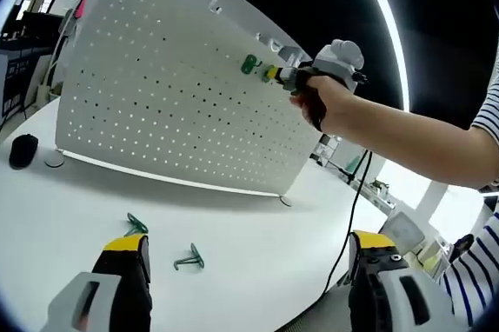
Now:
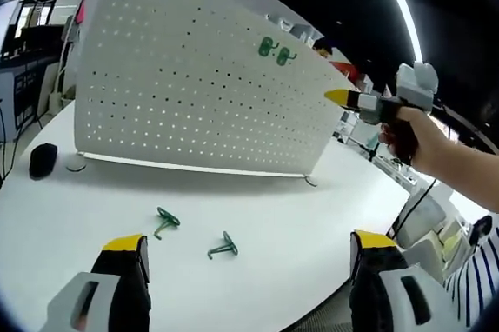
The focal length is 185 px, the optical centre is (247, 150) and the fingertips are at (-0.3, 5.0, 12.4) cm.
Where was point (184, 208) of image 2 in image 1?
[154, 216]
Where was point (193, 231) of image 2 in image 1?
[160, 240]
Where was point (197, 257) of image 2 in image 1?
[163, 267]
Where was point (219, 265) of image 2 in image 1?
[184, 277]
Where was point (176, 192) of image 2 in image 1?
[147, 200]
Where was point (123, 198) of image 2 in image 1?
[95, 200]
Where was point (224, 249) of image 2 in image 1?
[191, 261]
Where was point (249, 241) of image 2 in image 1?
[216, 255]
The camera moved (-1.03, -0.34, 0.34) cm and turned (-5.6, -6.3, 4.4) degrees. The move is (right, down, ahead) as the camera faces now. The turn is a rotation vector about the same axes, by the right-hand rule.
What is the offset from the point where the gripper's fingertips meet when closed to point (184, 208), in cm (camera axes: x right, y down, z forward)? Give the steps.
In image 1: (154, 216)
Lens distortion: too large to triangulate
Estimated depth ≈ 30.6 cm
Right of the camera ≈ -11.3 cm
Down from the camera ≈ 10.5 cm
Offset = (right, down, depth) - fingertips = (-11.3, 10.5, 30.6) - (-0.3, 5.0, 12.4) = (-11.0, 5.5, 18.2) cm
Is that point where the fingertips would close? no
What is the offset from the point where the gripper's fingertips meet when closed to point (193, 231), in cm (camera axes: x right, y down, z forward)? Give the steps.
In image 1: (160, 240)
Lens distortion: too large to triangulate
Estimated depth ≈ 26.8 cm
Right of the camera ≈ -8.7 cm
Down from the camera ≈ 13.2 cm
Offset = (right, down, depth) - fingertips = (-8.7, 13.2, 26.8) - (-0.3, 5.0, 12.4) = (-8.4, 8.2, 14.4) cm
Is that point where the fingertips would close? no
